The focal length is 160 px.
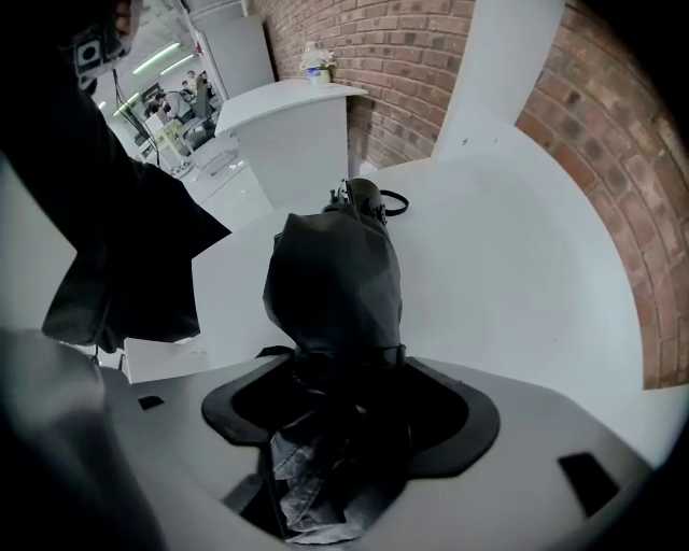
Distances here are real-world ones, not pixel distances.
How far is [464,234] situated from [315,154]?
78.2 cm

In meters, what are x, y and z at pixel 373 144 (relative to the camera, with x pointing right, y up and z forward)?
(0.137, 0.668, 0.684)

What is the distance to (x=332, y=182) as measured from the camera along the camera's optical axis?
0.866 m

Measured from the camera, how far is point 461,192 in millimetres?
179

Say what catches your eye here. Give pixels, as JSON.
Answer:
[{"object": "umbrella", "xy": [333, 281]}]

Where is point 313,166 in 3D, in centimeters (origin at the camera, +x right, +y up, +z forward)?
(-16.0, 55.3, 71.4)

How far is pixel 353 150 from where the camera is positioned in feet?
2.697

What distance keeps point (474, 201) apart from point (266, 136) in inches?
28.23

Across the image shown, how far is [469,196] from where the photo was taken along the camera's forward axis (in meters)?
0.176

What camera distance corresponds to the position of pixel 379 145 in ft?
2.151

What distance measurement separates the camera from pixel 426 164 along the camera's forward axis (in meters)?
0.196

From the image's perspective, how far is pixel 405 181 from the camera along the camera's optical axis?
0.183m

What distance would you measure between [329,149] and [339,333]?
2.873 feet

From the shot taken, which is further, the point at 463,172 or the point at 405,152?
the point at 405,152

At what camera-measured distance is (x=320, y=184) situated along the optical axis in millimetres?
841

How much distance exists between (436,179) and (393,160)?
62.3 centimetres
